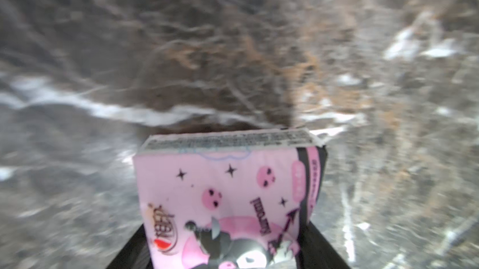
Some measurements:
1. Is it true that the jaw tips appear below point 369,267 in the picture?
no
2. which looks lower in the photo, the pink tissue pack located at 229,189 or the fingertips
the fingertips
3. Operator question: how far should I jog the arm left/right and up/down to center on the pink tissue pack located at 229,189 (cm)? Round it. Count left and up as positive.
[0, 3]
